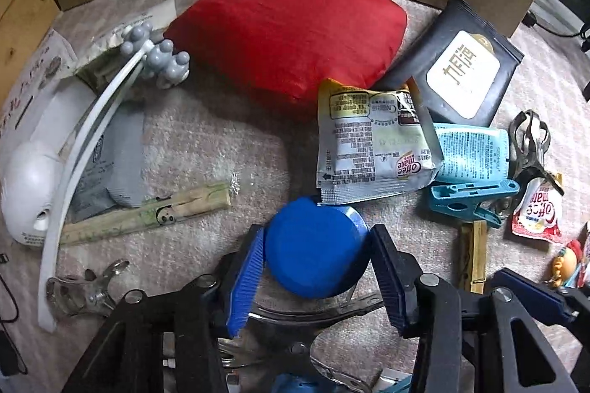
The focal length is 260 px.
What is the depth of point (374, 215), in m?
0.124
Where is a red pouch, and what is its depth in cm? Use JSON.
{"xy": [288, 23], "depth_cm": 10.7}
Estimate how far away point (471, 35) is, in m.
0.141
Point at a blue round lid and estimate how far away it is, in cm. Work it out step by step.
Pixel: (317, 248)
Edges: (265, 237), (368, 261)
Apparent span = √((368 − 265)² + (261 − 237)²) = 106 px
Actual span ≈ 4.6 cm
Distance from the camera = focal length × actual span ÷ apparent span = 260 × 4.6 ÷ 106 = 11.3 cm
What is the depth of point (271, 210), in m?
0.121
